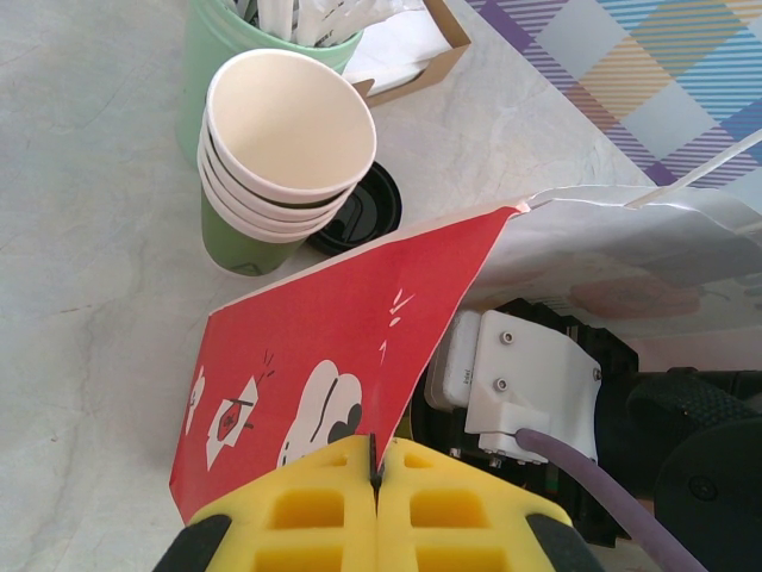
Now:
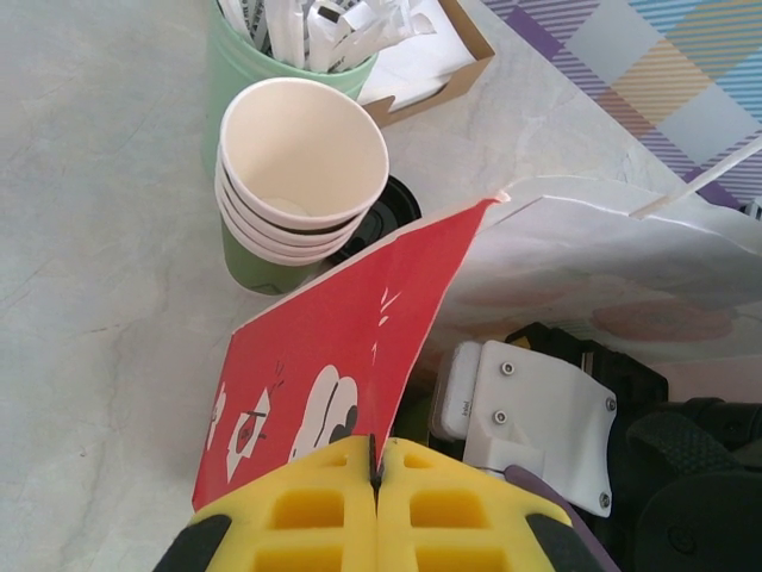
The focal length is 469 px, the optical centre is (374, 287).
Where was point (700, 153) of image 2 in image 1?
[660, 148]
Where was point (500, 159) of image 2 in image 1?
[475, 147]
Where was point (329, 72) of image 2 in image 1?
[316, 46]
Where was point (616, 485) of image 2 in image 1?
[601, 451]
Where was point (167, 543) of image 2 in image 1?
[145, 529]
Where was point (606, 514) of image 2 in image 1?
hidden
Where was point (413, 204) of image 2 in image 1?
[392, 187]
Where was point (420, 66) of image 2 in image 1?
[398, 51]
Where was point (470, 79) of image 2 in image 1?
[447, 67]
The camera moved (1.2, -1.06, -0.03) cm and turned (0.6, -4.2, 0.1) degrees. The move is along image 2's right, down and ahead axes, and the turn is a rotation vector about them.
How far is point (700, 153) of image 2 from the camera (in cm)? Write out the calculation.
Match in image 1: (660, 148)
Lens distortion: small
Without the rotation = (660, 148) rotated by (-0.6, 4.2, -0.1) degrees = (708, 146)
Parallax in x = 708 − 700 = 8 px, too small to triangulate
Depth ≈ 65.8 cm
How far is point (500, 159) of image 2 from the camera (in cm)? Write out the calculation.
Match in image 1: (475, 147)
Lens distortion: small
Without the rotation = (475, 147) rotated by (-0.6, 4.2, -0.1) degrees = (511, 150)
Parallax in x = 511 − 500 = 11 px
Pixels from centre = 511 − 374 = 137 px
Depth = (focal length × move right − pixels from centre × move ahead) / parallax = (469 × 1.2 − 137 × (-0.03)) / 11 = (562.8 − (-4.11)) / 11 = 566.91 / 11 = 51.5 cm
